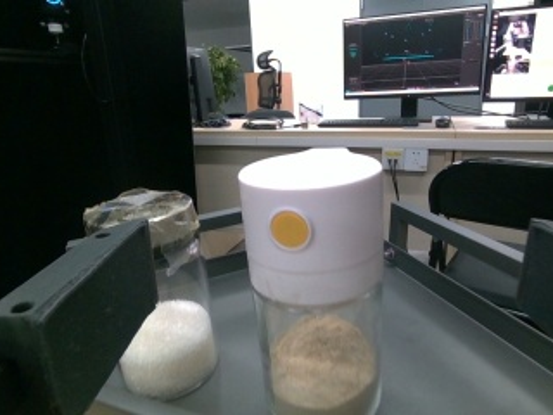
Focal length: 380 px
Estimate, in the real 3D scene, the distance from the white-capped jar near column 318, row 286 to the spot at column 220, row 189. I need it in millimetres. Approximately 1721 millimetres
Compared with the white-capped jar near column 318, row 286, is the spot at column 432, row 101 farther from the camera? Yes
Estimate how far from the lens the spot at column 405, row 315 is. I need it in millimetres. Approximately 271 millimetres
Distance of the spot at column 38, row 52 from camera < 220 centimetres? Yes
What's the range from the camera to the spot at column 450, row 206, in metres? Approximately 0.933 metres
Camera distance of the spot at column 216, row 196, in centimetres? Approximately 186.5 centimetres
